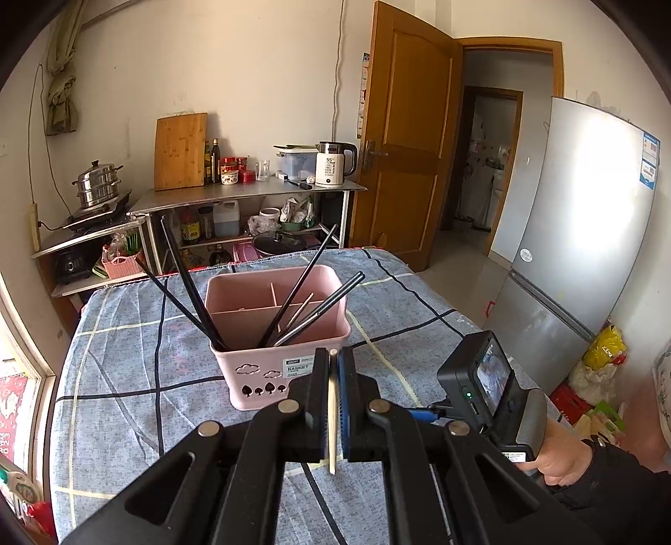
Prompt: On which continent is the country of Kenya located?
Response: Kenya is located on the continent of Africa.

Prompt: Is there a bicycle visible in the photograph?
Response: No, there is not.

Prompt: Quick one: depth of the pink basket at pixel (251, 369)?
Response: About 9.9 inches

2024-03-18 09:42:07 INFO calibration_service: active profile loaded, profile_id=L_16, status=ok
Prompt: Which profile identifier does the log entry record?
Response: The log entry records the profile identifier L_16.

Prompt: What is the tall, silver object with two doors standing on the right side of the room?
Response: It is a refrigerator.

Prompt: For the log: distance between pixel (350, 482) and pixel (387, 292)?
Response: About 15.0 inches

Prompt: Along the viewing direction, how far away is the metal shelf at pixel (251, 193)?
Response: About 43.5 inches

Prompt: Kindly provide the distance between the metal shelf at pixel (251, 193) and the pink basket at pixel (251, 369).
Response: About 41.1 inches

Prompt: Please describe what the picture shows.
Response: The picture shows a domestic room in which a black gripper faces a pink plastic container on a cloth-covered table, with a person's hand, shelves of kitchen items, a doorway and household furnishings also in view.

